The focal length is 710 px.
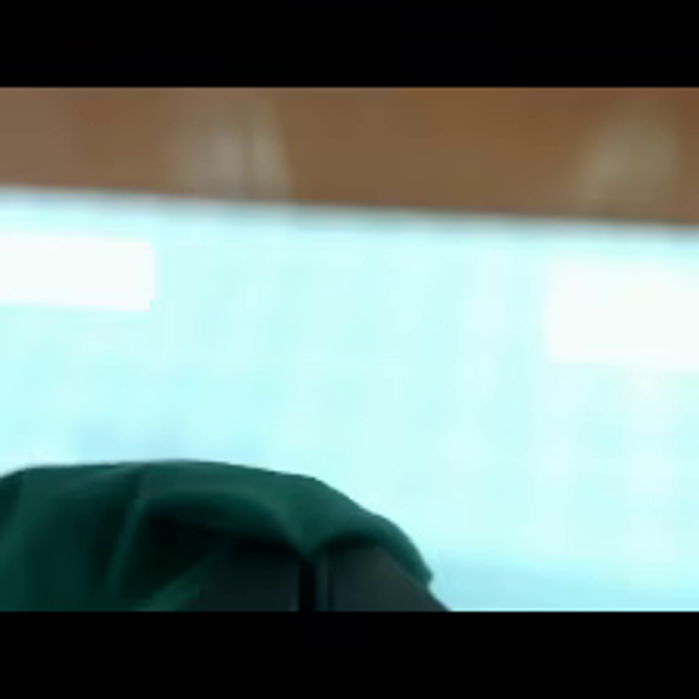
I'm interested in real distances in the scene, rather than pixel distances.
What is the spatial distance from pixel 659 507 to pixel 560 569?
3.93 inches

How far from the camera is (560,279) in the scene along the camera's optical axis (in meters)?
0.69

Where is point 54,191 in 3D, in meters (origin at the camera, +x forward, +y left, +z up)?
(0.804, 0.279, 0.221)

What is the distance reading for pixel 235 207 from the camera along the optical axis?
779mm

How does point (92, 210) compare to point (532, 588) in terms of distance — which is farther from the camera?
point (92, 210)

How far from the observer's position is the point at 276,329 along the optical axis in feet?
2.31

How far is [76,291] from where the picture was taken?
2.461 ft

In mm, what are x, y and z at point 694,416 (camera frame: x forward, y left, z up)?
(616, -335, -24)

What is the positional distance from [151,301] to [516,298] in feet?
1.20

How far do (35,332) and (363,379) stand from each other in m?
0.34

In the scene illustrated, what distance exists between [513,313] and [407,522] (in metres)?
0.23

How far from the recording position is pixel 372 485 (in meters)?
0.62

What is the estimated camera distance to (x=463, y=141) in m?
0.69

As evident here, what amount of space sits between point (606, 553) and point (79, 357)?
1.681ft

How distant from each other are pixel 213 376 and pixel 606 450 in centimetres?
35.9

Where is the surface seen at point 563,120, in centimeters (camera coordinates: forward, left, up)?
(64.5, -23.4, 24.2)

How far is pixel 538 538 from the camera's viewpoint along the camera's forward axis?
0.58 m

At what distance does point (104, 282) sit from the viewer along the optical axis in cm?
75.5

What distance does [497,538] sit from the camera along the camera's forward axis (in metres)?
0.58
